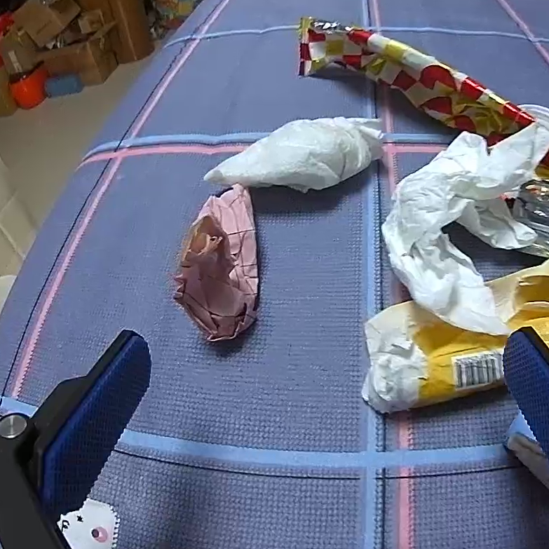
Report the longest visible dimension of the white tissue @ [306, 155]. 7.6 cm.
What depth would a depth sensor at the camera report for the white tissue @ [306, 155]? 19.1 cm.
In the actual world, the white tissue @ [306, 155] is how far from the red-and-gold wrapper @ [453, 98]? 9.0 cm.
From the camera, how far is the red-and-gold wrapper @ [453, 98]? 21.9 cm.
